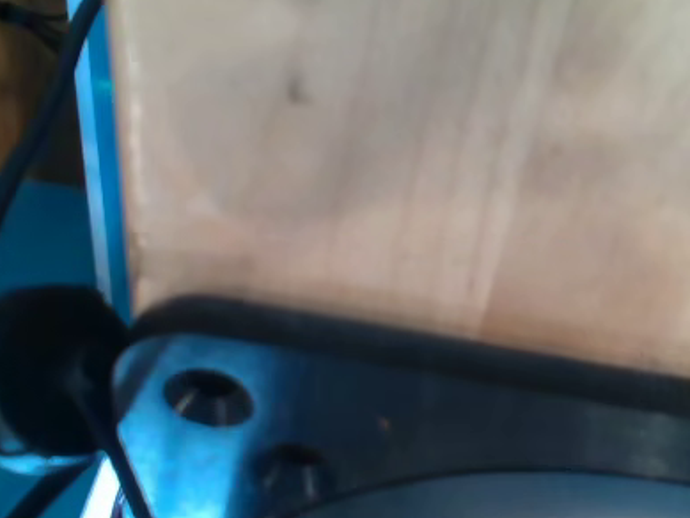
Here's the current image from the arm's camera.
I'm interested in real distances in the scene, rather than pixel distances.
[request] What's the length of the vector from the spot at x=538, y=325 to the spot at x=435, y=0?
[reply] 0.043 m.
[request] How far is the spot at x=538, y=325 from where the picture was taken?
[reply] 0.125 m.
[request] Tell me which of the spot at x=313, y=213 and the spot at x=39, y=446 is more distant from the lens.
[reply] The spot at x=39, y=446.
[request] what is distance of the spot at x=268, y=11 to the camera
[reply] 0.101 m.
